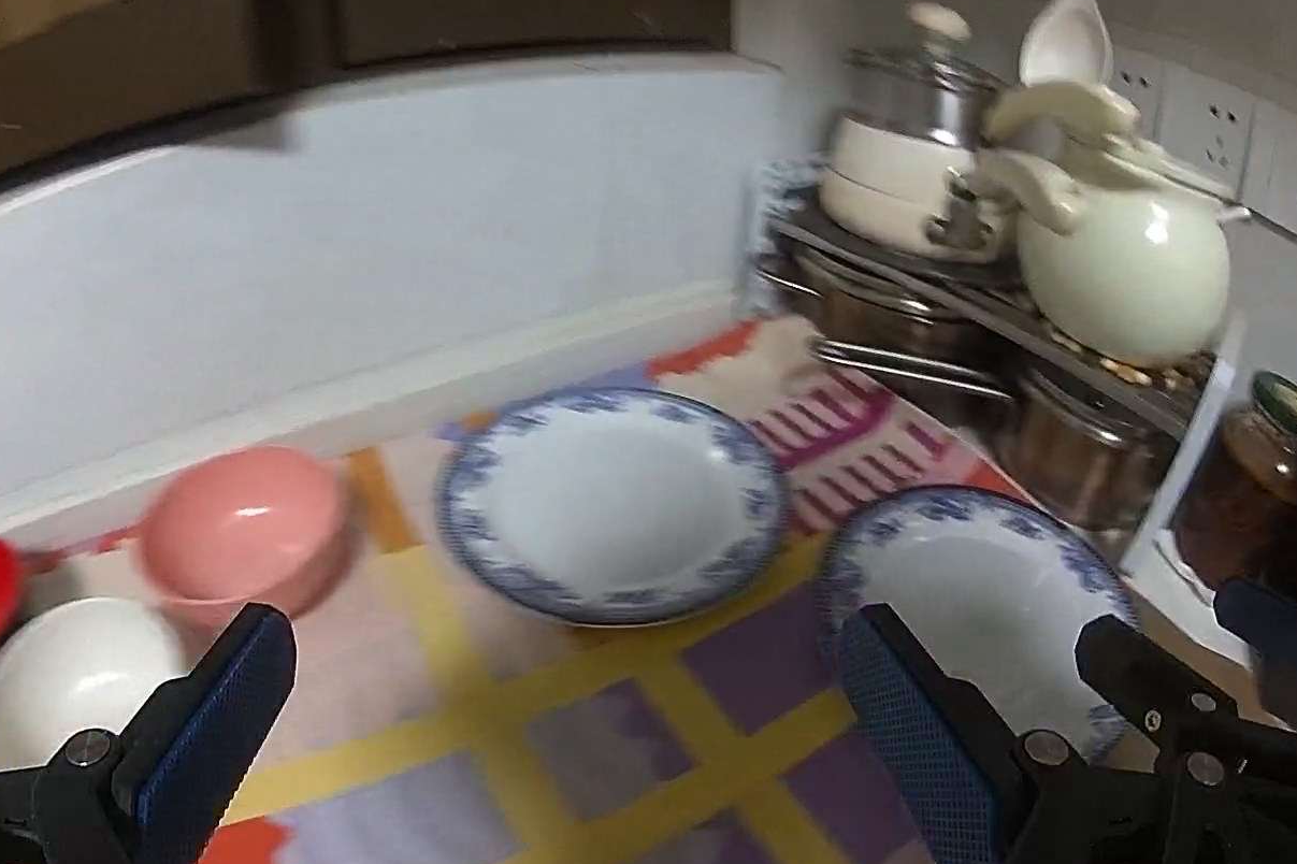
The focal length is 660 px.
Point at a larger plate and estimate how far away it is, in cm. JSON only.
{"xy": [601, 507], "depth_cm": 40.8}
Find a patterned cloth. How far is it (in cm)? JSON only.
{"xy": [505, 847], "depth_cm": 23.5}
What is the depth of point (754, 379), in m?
0.53
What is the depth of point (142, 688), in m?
0.27
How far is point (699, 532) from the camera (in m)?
0.38
